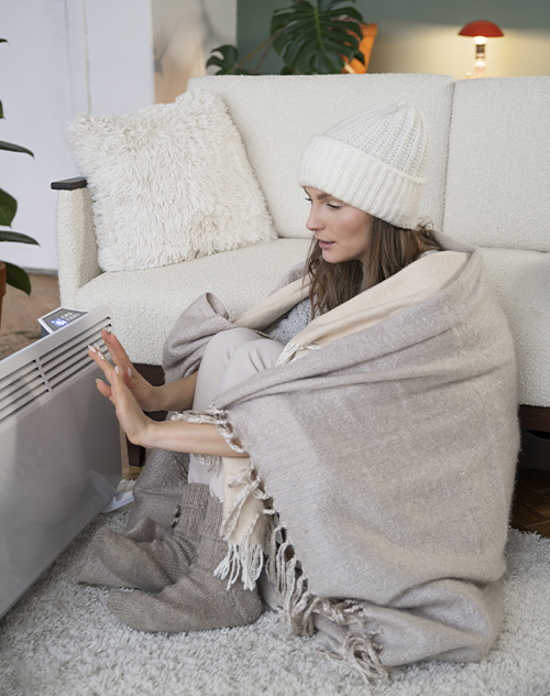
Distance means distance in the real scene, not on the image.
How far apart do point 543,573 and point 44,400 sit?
0.93 meters

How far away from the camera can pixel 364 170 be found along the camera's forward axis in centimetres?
108

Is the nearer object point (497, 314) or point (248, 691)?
point (248, 691)

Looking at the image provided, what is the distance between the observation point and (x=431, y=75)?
6.26ft

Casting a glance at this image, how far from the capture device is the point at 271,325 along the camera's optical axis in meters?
1.41

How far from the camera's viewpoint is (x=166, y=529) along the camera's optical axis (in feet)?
3.99

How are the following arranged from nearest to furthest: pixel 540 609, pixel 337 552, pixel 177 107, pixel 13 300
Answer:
pixel 337 552 < pixel 540 609 < pixel 177 107 < pixel 13 300

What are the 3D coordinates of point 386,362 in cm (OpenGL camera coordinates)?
(16, -2, -99)

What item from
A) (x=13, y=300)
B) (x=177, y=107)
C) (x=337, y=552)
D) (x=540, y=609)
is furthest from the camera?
(x=13, y=300)

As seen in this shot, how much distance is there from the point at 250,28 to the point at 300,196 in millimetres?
3133

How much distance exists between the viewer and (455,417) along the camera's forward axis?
1.03 m

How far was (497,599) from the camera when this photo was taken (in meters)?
1.08

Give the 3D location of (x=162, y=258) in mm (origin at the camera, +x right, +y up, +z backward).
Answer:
(-281, 223, -1685)

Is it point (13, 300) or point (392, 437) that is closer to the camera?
point (392, 437)

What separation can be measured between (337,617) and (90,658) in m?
0.37

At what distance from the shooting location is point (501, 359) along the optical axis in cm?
111

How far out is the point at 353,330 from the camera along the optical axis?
1053mm

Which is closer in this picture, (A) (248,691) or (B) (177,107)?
(A) (248,691)

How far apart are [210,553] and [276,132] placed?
1299 mm

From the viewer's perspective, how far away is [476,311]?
1.07 metres

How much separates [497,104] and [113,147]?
39.8 inches

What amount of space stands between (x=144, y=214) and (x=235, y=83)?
60 centimetres

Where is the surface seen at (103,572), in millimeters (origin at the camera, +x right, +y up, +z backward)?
(-290, -380, -1147)
